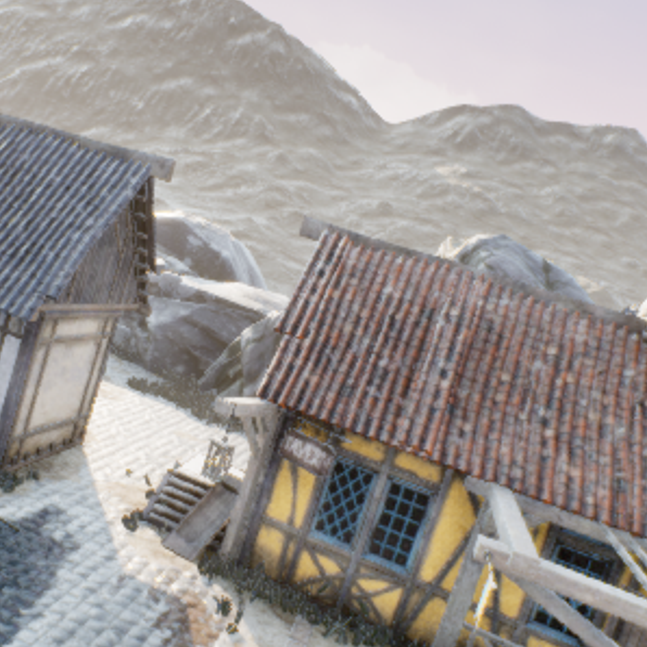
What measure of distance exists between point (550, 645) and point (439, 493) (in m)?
2.55

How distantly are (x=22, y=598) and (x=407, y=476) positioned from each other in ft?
18.4

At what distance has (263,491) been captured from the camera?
11.0 metres

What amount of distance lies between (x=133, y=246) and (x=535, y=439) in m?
8.30

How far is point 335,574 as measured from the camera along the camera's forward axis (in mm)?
10894

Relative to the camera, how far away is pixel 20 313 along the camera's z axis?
10305 millimetres

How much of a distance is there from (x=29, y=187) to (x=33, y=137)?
131cm

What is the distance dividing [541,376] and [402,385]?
2232 millimetres

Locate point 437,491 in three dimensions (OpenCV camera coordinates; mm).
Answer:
(1601, 2469, 10626)

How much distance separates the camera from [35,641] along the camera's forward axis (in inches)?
304

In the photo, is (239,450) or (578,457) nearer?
(578,457)

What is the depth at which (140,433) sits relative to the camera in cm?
1636

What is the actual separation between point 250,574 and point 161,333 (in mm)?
13766

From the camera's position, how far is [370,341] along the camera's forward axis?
11432 mm

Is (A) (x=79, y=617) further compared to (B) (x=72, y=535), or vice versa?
(B) (x=72, y=535)

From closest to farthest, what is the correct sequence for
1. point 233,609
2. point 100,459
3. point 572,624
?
1. point 572,624
2. point 233,609
3. point 100,459

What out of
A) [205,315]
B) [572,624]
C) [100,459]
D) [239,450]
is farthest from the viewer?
[205,315]

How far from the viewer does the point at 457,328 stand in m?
11.7

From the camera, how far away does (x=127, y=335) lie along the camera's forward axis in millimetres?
24370

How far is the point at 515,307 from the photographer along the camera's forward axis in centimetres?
1215

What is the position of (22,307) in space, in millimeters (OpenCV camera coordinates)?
(-4750, -256, 10374)

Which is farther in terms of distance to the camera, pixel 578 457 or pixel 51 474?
pixel 51 474

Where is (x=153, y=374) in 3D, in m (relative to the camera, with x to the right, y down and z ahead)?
(-5.82, 1.71, 22.87)
